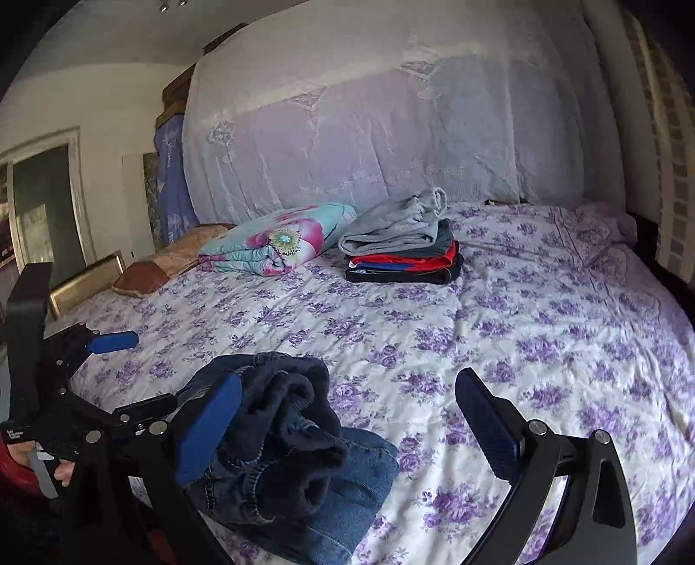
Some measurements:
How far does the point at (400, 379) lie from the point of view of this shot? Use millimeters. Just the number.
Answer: 319
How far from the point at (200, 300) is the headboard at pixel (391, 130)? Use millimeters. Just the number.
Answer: 808
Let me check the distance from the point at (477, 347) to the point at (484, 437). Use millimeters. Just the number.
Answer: 310
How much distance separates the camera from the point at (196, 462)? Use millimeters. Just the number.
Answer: 63
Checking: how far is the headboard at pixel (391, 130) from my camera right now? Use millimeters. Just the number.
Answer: 789
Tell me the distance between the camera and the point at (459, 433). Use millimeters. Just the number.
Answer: 233
